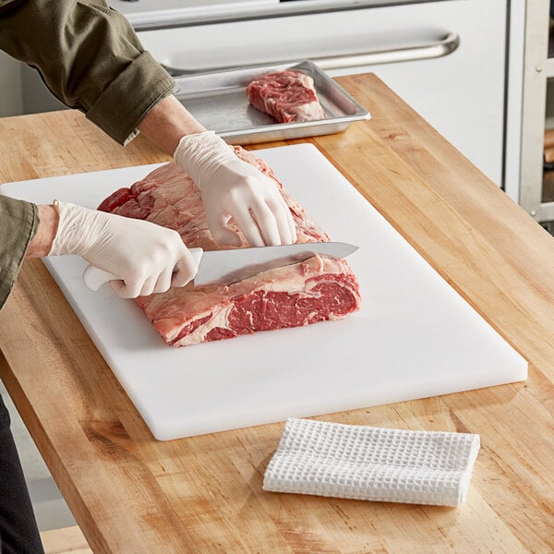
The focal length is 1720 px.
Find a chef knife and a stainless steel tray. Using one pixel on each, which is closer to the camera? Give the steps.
Chef knife: at (240, 262), depth ≈ 234.7 cm
Stainless steel tray: at (252, 123), depth ≈ 292.5 cm
Depths: 234.7 < 292.5
Closer to the camera: chef knife
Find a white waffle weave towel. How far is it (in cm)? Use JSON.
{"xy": [372, 463], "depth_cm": 207.2}
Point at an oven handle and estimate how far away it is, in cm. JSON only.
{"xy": [359, 57], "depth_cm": 364.4}
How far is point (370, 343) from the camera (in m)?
2.301
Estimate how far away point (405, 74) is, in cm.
373.4
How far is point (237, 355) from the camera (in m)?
2.291
